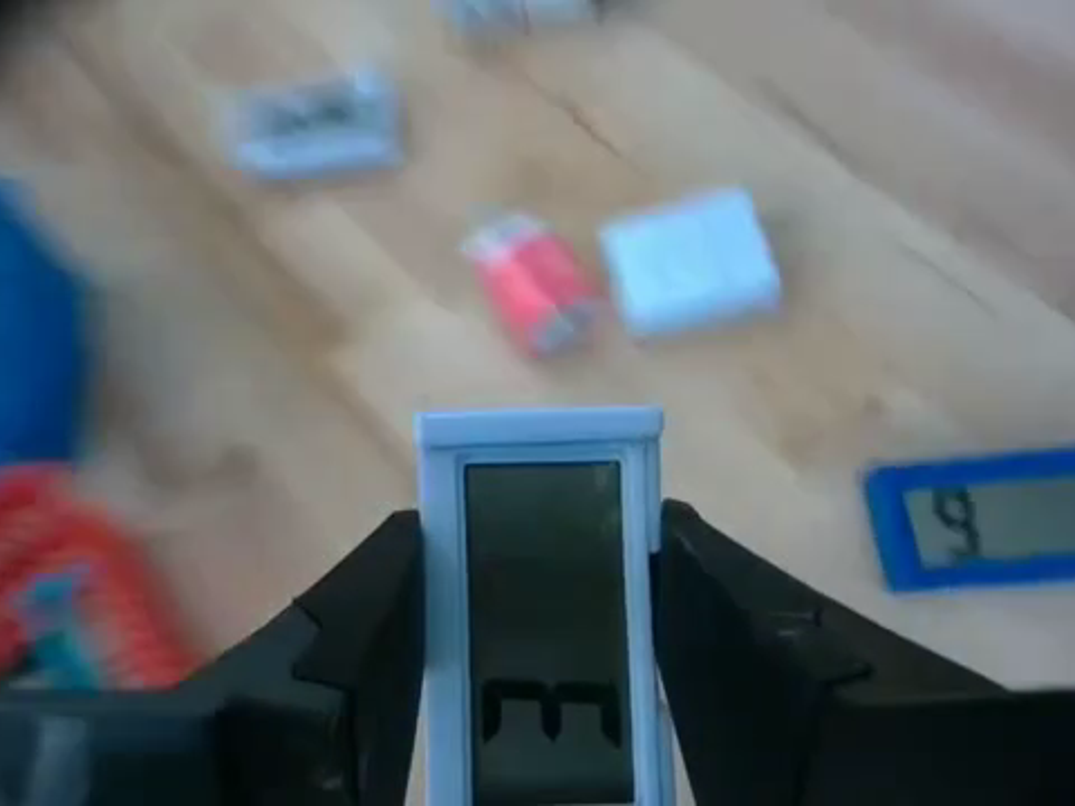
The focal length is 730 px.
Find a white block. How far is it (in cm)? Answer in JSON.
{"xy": [686, 249], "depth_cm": 22.7}
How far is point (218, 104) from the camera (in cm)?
32.5
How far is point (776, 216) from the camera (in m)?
0.247
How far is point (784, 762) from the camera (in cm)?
6.5
